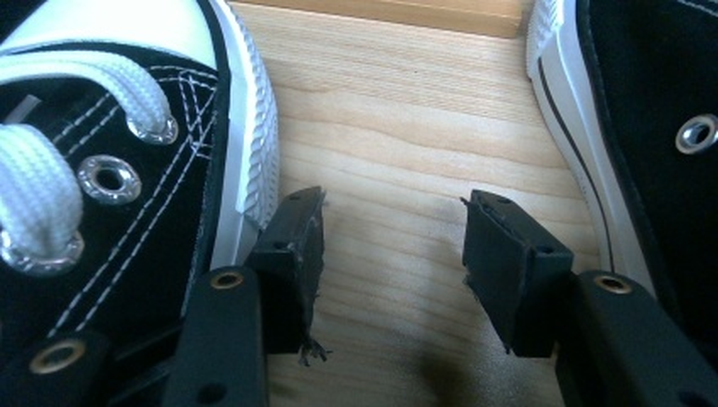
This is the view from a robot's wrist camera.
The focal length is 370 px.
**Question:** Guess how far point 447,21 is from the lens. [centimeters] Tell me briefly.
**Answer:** Looks like 16.4 centimetres.

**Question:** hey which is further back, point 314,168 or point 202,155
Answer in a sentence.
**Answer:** Point 314,168, it's more distant.

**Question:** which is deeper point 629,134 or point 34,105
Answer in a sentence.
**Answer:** Point 629,134 sits farther back.

